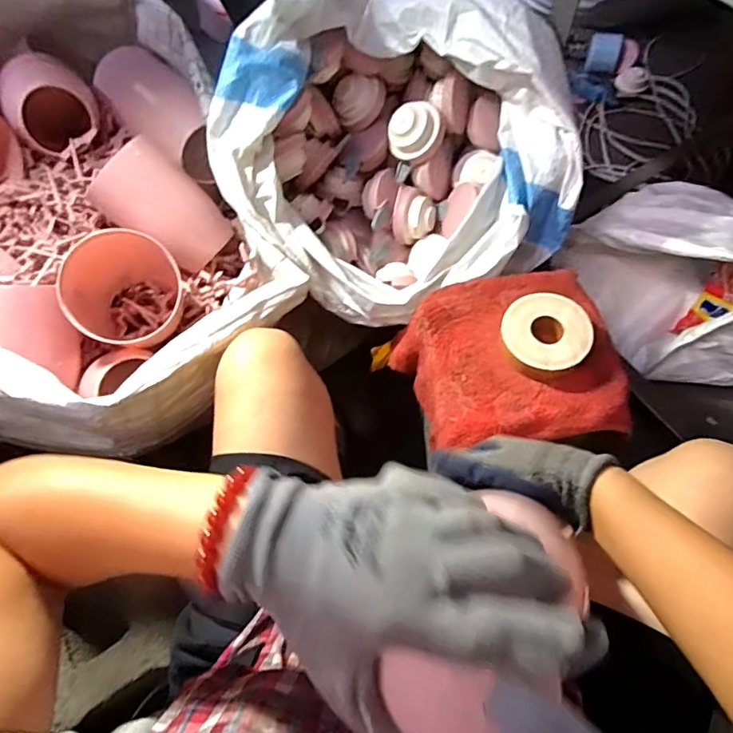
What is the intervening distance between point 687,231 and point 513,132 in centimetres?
34.3

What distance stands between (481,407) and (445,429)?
49 mm

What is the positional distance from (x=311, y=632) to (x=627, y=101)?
5.085ft

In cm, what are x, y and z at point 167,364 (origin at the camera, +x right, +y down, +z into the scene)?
(-22.6, -0.2, 57.1)

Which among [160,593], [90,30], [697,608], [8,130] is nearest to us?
[697,608]

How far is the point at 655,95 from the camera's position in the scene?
1335 mm

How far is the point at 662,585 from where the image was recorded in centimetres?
34.8

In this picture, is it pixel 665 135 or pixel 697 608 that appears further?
pixel 665 135

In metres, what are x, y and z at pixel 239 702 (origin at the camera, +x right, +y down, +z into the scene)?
(-0.068, 0.180, 0.269)

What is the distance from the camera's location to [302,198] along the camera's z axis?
0.745 metres

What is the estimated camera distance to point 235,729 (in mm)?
247

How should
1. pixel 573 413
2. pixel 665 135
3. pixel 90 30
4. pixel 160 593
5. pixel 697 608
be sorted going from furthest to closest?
pixel 665 135 > pixel 90 30 > pixel 160 593 > pixel 573 413 > pixel 697 608

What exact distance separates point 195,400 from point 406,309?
310mm

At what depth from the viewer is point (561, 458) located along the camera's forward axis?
16.30 inches

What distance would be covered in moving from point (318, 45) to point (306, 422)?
50.5 cm

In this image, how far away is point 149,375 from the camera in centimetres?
56.0

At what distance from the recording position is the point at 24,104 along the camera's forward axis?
0.763m

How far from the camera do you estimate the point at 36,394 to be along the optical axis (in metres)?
0.532

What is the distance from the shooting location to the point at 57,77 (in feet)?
2.732

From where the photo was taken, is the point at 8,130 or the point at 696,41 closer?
the point at 8,130

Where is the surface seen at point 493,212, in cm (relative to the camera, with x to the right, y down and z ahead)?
(18.3, -22.3, 72.9)

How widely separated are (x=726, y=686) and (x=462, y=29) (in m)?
0.690

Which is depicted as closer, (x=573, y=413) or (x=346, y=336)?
(x=573, y=413)
